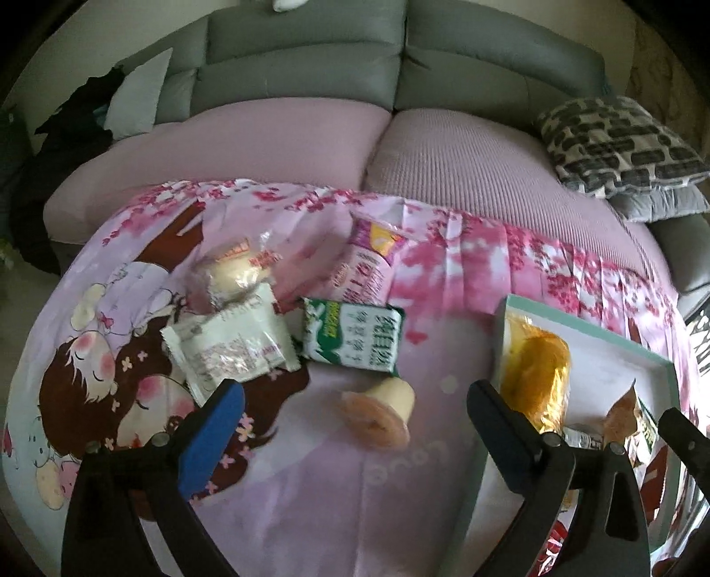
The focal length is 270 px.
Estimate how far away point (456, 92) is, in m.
0.581
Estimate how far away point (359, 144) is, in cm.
47.8
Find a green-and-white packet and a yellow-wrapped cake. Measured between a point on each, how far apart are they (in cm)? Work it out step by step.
Green-and-white packet: pixel (352, 334), depth ≈ 17.3 cm
Yellow-wrapped cake: pixel (537, 377), depth ≈ 13.9 cm
Gap across the image ≈ 12.0 cm
Depth gap = 17.3 - 13.9 = 3.4 cm
Straight-line distance = sqrt(gap across the image^2 + depth gap^2) = sqrt(12.0^2 + 3.4^2) = 12.5 cm
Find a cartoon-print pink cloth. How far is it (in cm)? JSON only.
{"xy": [310, 488], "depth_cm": 14.4}
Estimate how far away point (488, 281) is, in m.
0.236
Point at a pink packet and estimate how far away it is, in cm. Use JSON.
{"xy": [370, 266], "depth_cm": 20.4}
